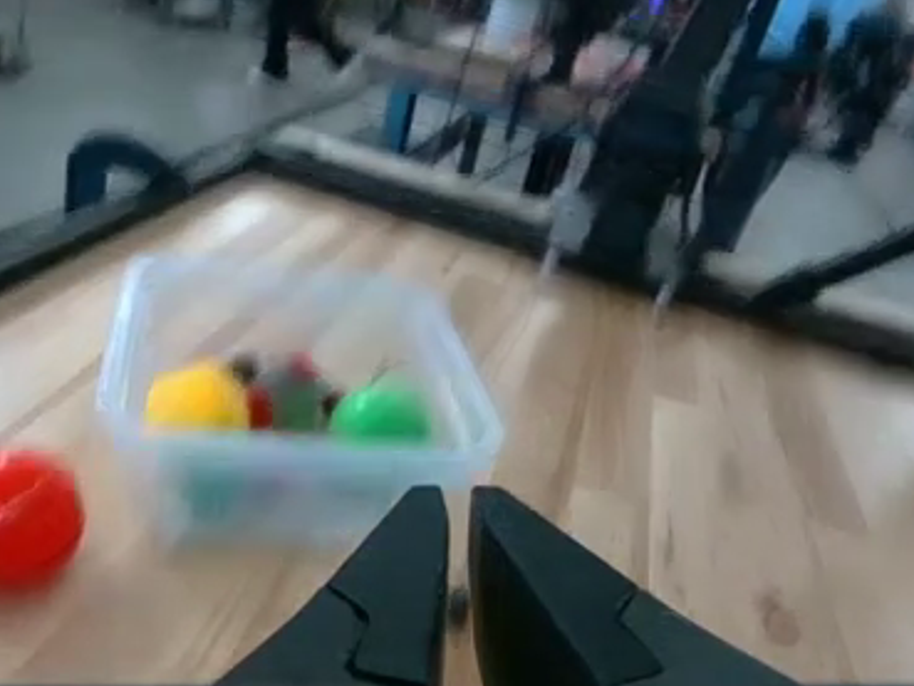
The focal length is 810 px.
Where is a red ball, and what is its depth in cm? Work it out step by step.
Location: (6, 513)
Endpoints: (6, 449), (6, 590)
Span in the image = 590 − 449 = 141 px
Real span ≈ 5.1 cm
Depth = focal length × real span ÷ span in the image = 810 × 5.1 ÷ 141 = 29.3 cm
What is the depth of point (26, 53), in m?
4.109
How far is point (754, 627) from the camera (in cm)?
36.7
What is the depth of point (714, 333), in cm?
67.4
